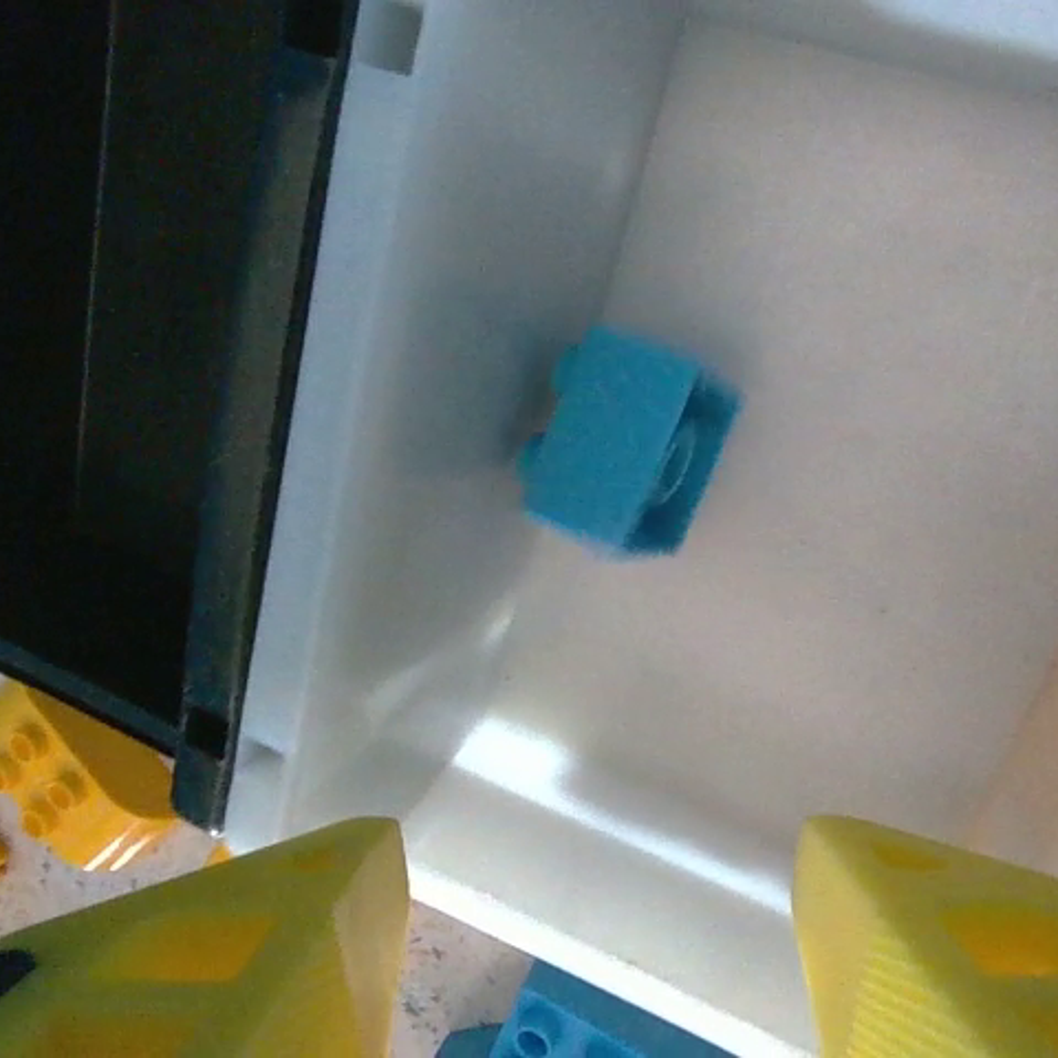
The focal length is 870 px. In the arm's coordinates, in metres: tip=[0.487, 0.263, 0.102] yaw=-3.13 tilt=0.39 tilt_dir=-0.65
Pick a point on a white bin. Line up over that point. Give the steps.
White bin: at (871, 508)
Spot straight below the gripper: (727, 624)
Gap right in the image: about 0.026 m
Gap up in the image: about 0.025 m
Image right, in the arm's axes = (cos(yaw), sin(yaw)) = (cos(-3.13), sin(-3.13)) = (-1.000, -0.012)
Image up, in the arm's axes = (-sin(yaw), cos(yaw)) = (0.012, -1.000)
Move = gap right * image right + gap up * image up = 0.026 * (-1.000, -0.012) + 0.025 * (0.012, -1.000) = (-0.026, -0.025) m
Goal = tip + move = (0.487, 0.263) + (-0.026, -0.025) = (0.461, 0.238) m
Distance to move = sqrt((-0.026)^2 + (-0.025)^2) = 0.036 m
Lined up to begin with (within 0.02 m)? 0.036 >= 0.02, so no
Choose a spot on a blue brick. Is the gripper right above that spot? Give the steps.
Blue brick: at (624, 437)
Spot straight below the gripper: (727, 624)
Gap right in the image: about -0.011 m
Gap up in the image: about 0.040 m
Image right, in the arm's axes = (cos(yaw), sin(yaw)) = (cos(-3.13), sin(-3.13)) = (-1.000, -0.012)
Image up, in the arm's axes = (-sin(yaw), cos(yaw)) = (0.012, -1.000)
Move = gap right * image right + gap up * image up = -0.011 * (-1.000, -0.012) + 0.040 * (0.012, -1.000) = (0.011, -0.040) m
Goal = tip + move = (0.487, 0.263) + (0.011, -0.040) = (0.498, 0.223) m
Distance to move = sqrt(0.011^2 + (-0.040)^2) = 0.041 m
Lined up (within 0.02 m)? 0.041 >= 0.02, so no
